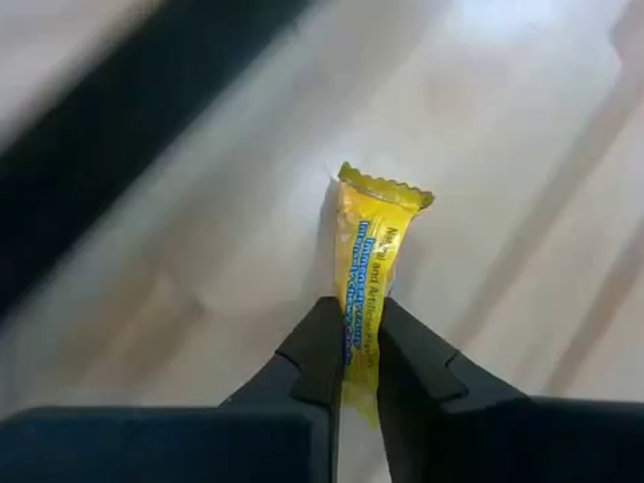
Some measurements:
<question>Which object has the greater depth, the point at (476, 283) or the point at (294, 85)?</question>
<answer>The point at (476, 283).</answer>
<question>How far does the point at (420, 333) lie from the point of view of this shot?</question>
<answer>8.4 cm.</answer>
<question>Is the point at (208, 22) further back in the scene than the point at (372, 90)? Return a boolean.</question>
<answer>False</answer>
<question>What distance separates the point at (279, 395) from the camera?</question>
<answer>6.0 cm.</answer>
<question>Let me know the depth of the point at (136, 171).</question>
<answer>8.6 cm.</answer>
